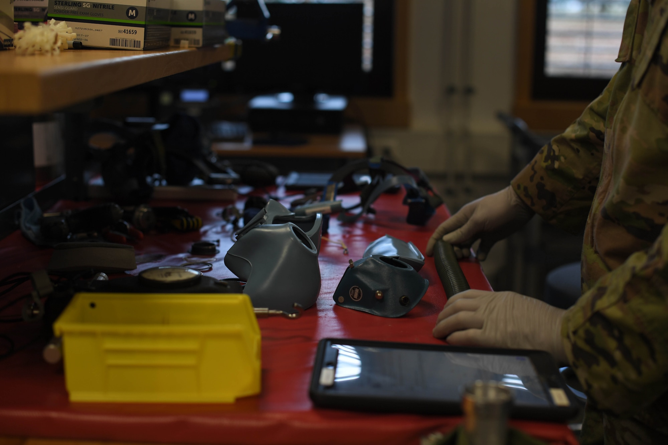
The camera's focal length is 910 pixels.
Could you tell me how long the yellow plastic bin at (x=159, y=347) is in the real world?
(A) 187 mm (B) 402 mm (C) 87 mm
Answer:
(A) 187 mm
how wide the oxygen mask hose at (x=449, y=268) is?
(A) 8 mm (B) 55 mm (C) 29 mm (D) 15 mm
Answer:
(C) 29 mm
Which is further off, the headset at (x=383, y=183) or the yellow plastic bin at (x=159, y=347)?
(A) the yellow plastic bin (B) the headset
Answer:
(B) the headset
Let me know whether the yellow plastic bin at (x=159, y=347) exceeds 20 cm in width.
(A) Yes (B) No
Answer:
(B) No
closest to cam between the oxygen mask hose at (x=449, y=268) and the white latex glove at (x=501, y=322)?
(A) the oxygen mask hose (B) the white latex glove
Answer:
(B) the white latex glove
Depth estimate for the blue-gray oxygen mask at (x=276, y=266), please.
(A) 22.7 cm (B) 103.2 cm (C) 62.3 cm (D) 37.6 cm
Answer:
(B) 103.2 cm
